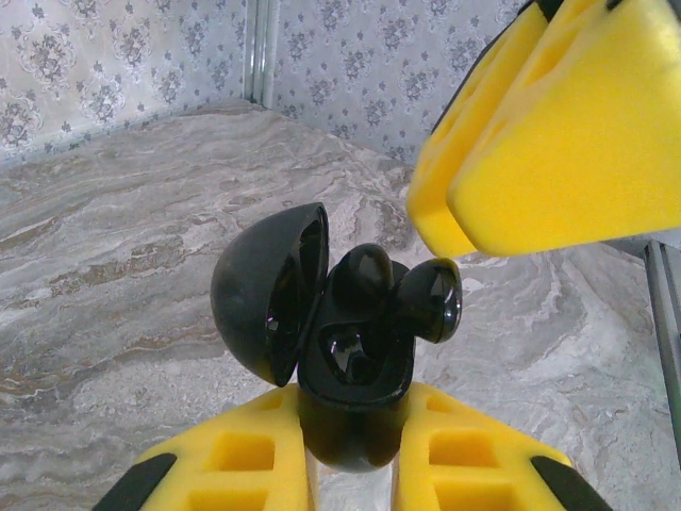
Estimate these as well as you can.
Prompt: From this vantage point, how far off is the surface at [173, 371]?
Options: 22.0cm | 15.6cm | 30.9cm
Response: 30.9cm

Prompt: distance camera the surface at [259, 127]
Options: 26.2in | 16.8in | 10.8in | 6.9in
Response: 26.2in

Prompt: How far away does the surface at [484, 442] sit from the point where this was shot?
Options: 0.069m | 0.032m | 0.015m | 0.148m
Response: 0.069m

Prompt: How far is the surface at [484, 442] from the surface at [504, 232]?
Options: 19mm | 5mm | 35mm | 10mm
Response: 35mm

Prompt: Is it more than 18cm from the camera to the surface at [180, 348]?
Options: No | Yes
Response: Yes

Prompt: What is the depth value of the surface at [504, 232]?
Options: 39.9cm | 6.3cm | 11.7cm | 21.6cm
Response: 6.3cm

